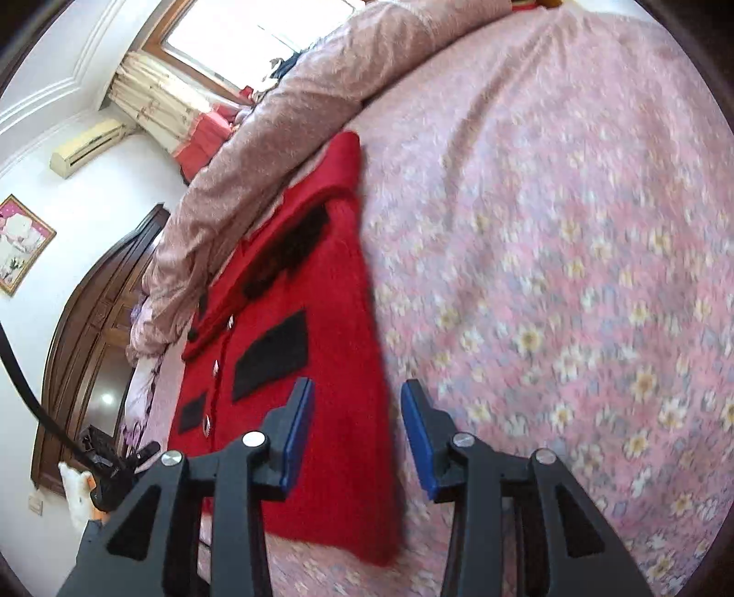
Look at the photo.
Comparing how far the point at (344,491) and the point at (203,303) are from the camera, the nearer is the point at (344,491).
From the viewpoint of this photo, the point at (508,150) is 5.0 inches away.
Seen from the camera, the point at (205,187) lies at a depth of 19.2 inches.
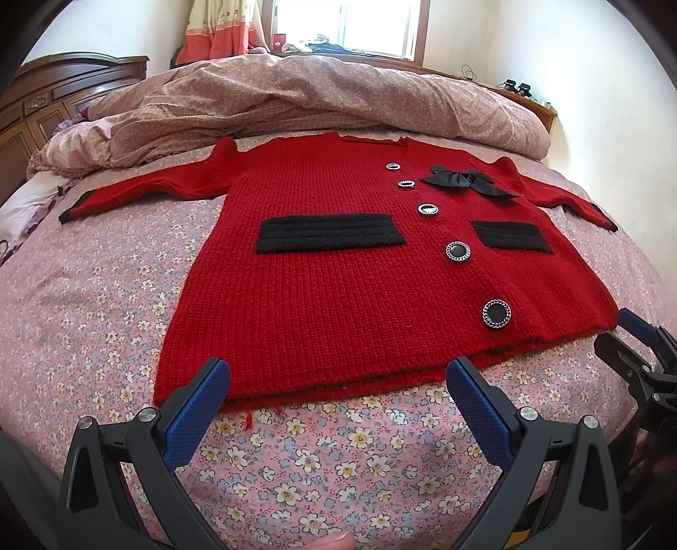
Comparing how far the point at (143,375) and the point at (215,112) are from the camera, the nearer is the point at (143,375).
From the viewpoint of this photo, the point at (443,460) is 3.8 inches away.
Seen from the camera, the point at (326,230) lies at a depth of 8.0 inches.
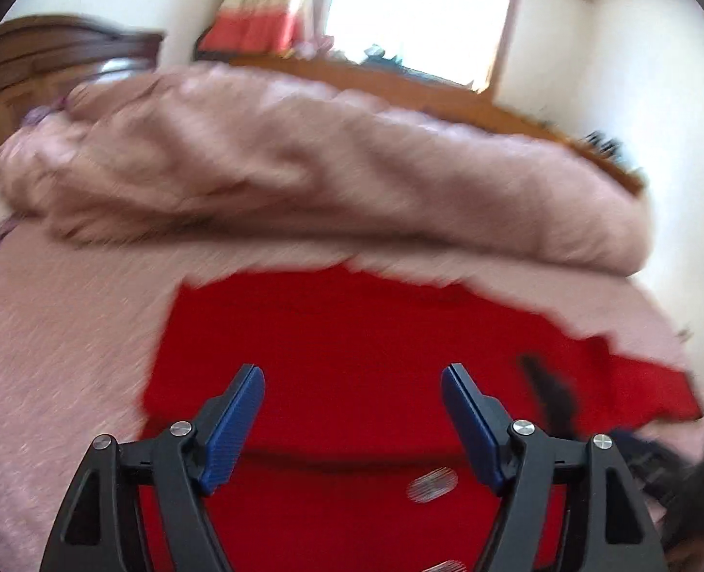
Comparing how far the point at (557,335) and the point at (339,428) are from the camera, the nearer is the point at (339,428).
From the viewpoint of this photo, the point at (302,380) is 8.6 inches away.
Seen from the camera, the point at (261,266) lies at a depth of 12.3 inches.
